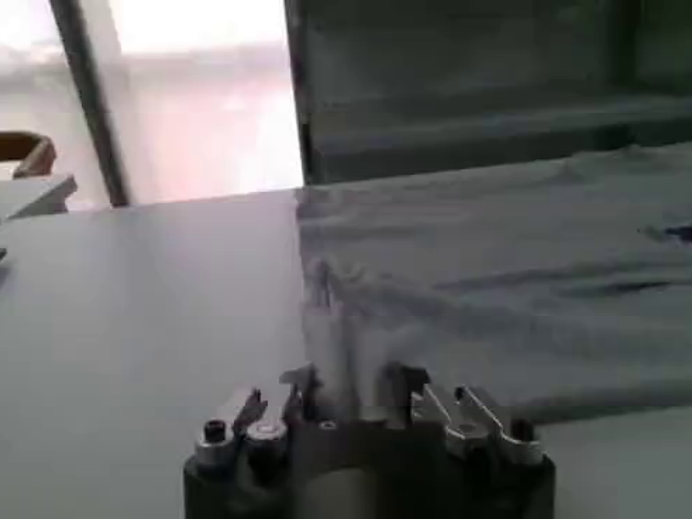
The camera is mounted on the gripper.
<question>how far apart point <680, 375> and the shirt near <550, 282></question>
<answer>Approx. 9.2 centimeters.</answer>
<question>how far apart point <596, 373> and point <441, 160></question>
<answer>Approx. 128.4 centimeters.</answer>
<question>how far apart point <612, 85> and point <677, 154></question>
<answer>Approx. 96.7 centimeters.</answer>
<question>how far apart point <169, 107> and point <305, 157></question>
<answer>Approx. 83.3 centimeters.</answer>
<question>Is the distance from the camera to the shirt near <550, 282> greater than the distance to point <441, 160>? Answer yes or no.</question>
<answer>No.</answer>
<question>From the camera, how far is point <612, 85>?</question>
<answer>Approx. 132.3 centimeters.</answer>
